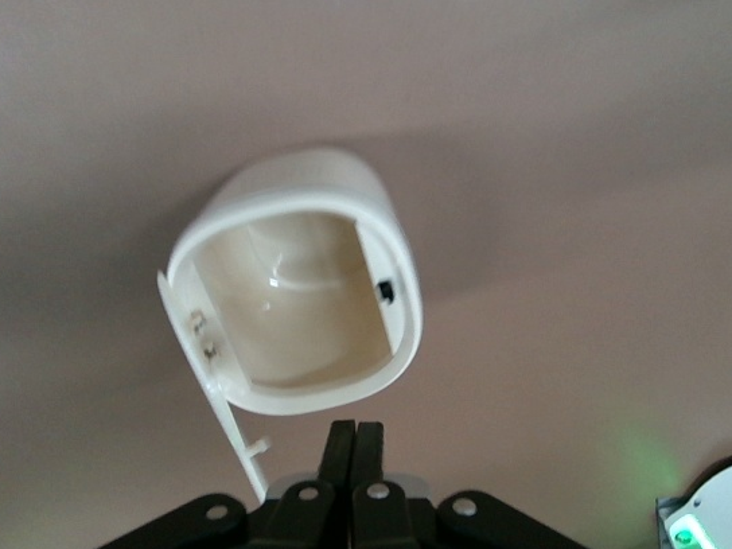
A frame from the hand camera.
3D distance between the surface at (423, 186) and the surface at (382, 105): 67 mm
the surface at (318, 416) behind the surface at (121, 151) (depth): 119 mm
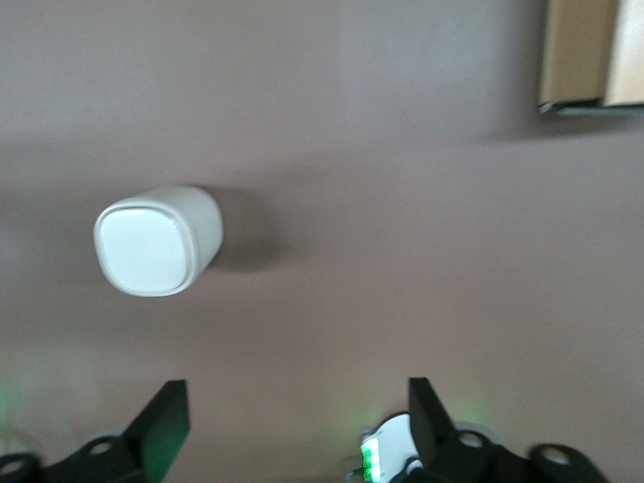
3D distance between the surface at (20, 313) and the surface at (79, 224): 236 mm
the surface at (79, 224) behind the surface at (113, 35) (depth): 102 mm
